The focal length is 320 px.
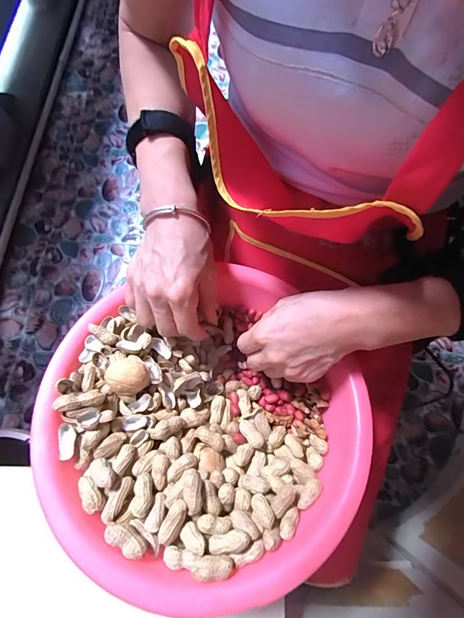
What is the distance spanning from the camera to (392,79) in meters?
0.157

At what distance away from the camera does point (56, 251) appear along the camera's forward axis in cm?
86.5

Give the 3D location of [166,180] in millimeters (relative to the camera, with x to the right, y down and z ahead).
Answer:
(-55, -109, 269)

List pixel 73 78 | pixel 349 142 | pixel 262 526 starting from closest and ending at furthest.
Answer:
pixel 349 142 < pixel 262 526 < pixel 73 78

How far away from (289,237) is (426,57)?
0.210 m

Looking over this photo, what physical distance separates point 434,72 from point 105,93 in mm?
1195

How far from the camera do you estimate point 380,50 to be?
15.2 cm

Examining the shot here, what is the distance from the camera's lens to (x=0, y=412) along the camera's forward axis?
74.5 centimetres

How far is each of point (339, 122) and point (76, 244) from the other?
839mm

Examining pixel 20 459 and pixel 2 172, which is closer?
pixel 20 459

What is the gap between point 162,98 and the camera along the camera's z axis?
0.287 m

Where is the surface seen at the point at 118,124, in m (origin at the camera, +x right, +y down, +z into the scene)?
(-0.356, -0.585, 1.006)

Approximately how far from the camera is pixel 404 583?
398 mm

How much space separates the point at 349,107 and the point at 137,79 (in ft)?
0.688

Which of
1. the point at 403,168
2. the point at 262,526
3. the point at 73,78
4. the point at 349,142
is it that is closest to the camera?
the point at 403,168

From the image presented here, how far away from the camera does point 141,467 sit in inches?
10.06

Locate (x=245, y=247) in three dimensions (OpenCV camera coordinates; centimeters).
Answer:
(1.6, -7.0, 35.7)

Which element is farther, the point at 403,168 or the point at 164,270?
the point at 164,270

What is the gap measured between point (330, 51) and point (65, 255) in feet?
2.790

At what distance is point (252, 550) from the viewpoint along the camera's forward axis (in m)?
0.229

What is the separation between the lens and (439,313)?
233mm

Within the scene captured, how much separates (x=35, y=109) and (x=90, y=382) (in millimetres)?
1112

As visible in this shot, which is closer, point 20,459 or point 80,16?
point 20,459
